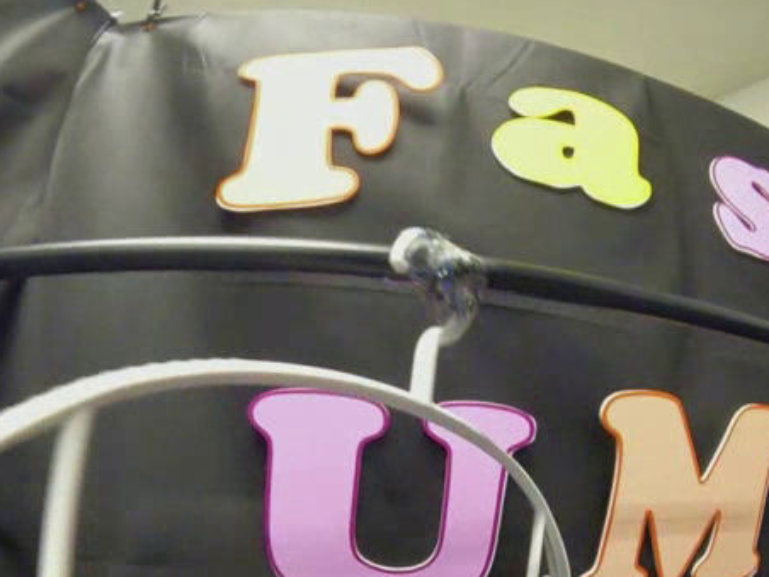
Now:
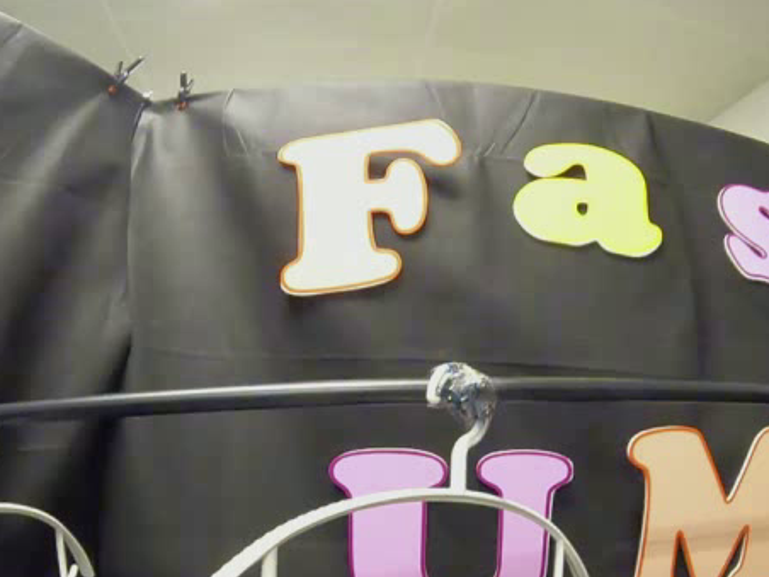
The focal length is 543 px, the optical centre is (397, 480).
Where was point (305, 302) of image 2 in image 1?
[242, 219]
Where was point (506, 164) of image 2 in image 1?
[488, 100]
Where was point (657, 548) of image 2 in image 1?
[624, 528]
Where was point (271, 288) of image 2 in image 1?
[205, 203]
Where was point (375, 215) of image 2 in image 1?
[335, 132]
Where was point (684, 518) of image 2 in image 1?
[655, 495]
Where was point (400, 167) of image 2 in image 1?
[372, 88]
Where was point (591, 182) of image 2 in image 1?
[579, 128]
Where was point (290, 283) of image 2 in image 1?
[227, 197]
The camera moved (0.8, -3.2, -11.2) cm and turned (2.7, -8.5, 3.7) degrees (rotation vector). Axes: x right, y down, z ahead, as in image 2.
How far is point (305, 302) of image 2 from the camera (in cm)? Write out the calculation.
Match in image 1: (242, 219)
Lens distortion: too large to triangulate
Depth by eye: about 69.6 cm
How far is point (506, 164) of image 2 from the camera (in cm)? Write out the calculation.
Match in image 1: (488, 100)
Lens distortion: too large to triangulate
Depth by eye: about 67.7 cm
